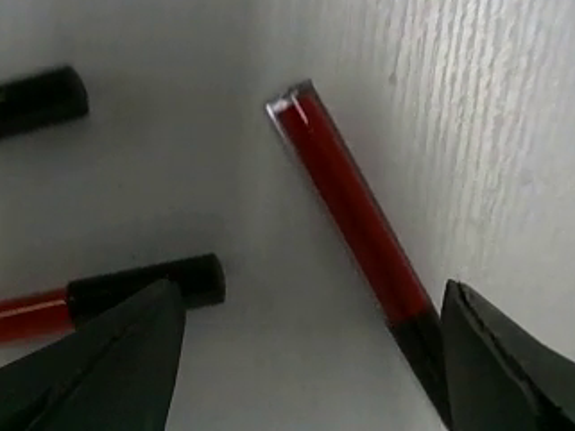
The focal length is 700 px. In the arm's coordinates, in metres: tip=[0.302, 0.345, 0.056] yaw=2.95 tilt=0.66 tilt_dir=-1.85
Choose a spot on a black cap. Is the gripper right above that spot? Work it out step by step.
Black cap: at (51, 97)
Where the gripper would land: (307, 249)
Error right in the image ≈ -0.062 m
Error up in the image ≈ 0.040 m
Image right, in the arm's axes = (cos(yaw), sin(yaw)) = (cos(2.95), sin(2.95)) = (-0.982, 0.190)
Image up, in the arm's axes = (-sin(yaw), cos(yaw)) = (-0.190, -0.982)
Move = error right × image right + error up × image up = -0.062 × (-0.982, 0.190) + 0.040 × (-0.190, -0.982) = (0.053, -0.051) m
Target = tip + move = (0.302, 0.345) + (0.053, -0.051) = (0.355, 0.294) m
Length of the move = √(0.053² + (-0.051)²) = 0.074 m
Lined up (within 0.02 m)? 0.074 ≥ 0.02, so no
